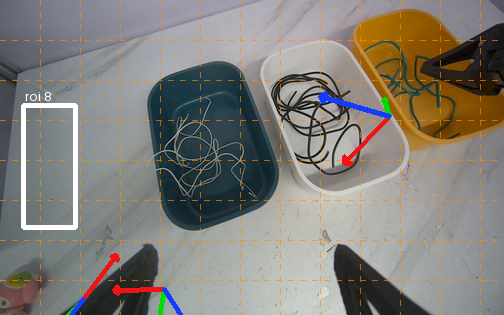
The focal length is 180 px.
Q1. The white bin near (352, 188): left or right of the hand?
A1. Right, that's it.

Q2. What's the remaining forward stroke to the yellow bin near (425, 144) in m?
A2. 0.180 m more.

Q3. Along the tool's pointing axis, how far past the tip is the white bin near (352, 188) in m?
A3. That'd be 0.125 m.

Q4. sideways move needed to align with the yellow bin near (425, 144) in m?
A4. Roughly 0.271 m right.

